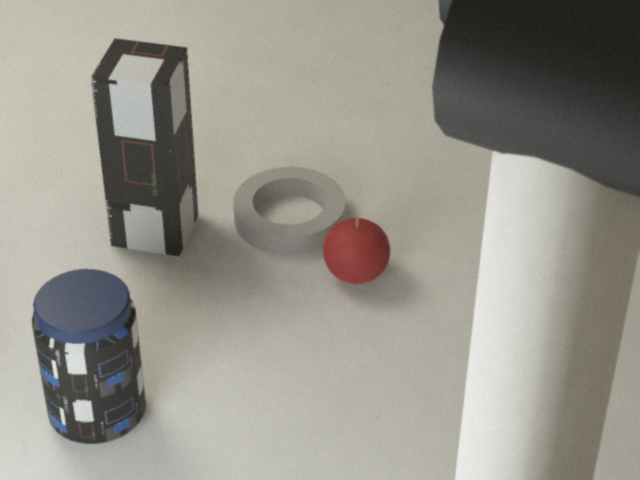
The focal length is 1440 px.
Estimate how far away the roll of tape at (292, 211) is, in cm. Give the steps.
True size ≈ 11.3 cm
Opposite edges: (234, 211), (345, 211)
Apparent size = 345 − 234 = 111 px
Depth = focal length × true size ÷ apparent size = 1440 × 11.3 ÷ 111 = 146.6 cm
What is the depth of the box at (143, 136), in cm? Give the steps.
True size ≈ 21.5 cm
Opposite edges: (137, 41), (151, 251)
Apparent size = √((151 − 137)² + (251 − 41)²) = 210 px
Depth = focal length × true size ÷ apparent size = 1440 × 21.5 ÷ 210 = 147.4 cm
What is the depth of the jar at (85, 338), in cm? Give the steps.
True size ≈ 15.3 cm
Opposite edges: (78, 269), (97, 443)
Apparent size = √((97 − 78)² + (443 − 269)²) = 175 px
Depth = focal length × true size ÷ apparent size = 1440 × 15.3 ÷ 175 = 125.9 cm
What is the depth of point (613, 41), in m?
0.556
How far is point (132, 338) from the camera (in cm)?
120.8
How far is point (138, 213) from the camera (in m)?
1.422
